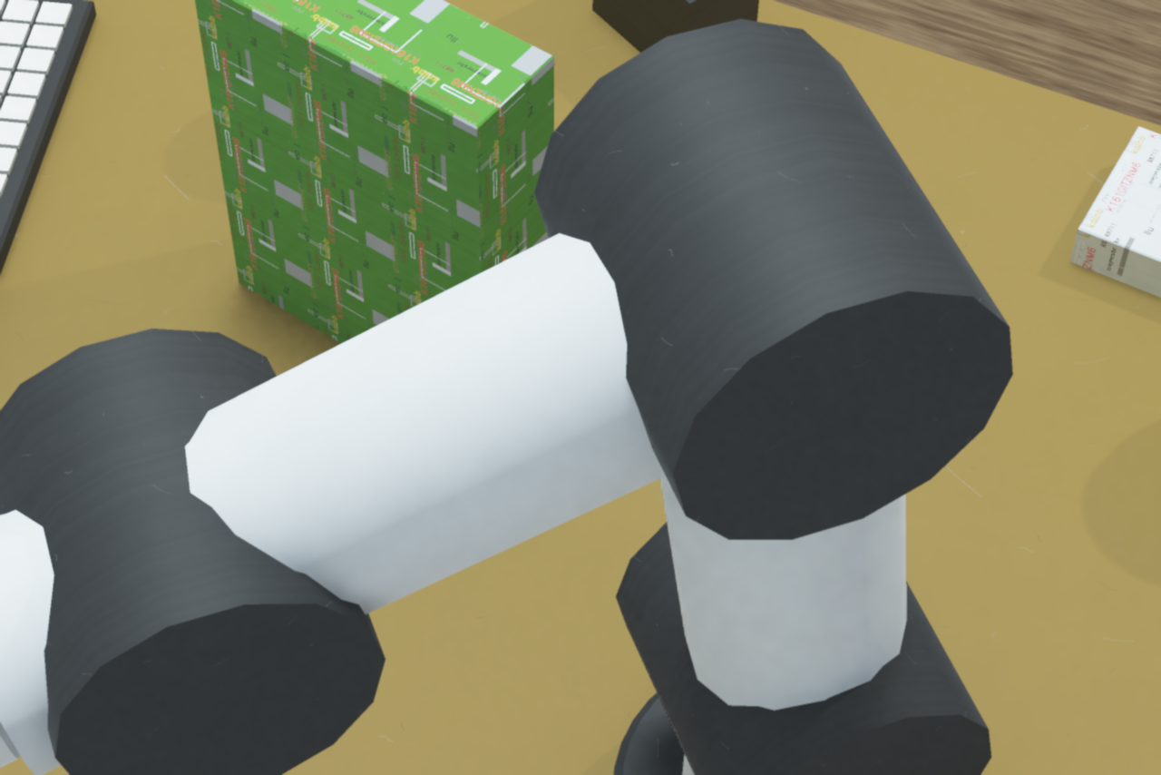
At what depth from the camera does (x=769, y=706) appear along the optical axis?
83.5 centimetres

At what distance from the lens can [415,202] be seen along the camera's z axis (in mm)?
1034

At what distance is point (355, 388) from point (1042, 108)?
0.667m

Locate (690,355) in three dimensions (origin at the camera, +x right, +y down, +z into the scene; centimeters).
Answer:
(3.1, -0.9, 64.4)

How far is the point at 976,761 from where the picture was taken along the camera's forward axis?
2.866 feet

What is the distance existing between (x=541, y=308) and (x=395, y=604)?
1.320ft

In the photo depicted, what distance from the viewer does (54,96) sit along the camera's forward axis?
1.250 m

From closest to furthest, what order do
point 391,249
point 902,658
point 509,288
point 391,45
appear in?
point 509,288 < point 902,658 < point 391,45 < point 391,249

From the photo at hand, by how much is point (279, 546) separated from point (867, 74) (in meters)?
0.664

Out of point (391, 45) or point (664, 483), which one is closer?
point (664, 483)

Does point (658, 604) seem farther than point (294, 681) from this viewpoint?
Yes

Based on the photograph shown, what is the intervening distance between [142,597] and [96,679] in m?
0.028

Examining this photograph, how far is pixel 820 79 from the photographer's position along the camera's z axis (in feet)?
2.274

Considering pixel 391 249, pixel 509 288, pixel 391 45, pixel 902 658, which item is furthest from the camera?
pixel 391 249

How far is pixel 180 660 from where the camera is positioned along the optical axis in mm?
707

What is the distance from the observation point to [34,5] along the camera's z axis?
129.0 centimetres

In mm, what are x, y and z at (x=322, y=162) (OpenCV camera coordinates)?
(-118, -103, 1060)

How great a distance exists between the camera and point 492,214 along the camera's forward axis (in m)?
1.020

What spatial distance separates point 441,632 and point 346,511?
0.354 meters

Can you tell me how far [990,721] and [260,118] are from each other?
428 millimetres

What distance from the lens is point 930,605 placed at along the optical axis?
1.065m

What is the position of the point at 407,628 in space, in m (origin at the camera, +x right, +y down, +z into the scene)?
(-0.079, 0.109, 1.054)

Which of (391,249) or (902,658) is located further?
(391,249)
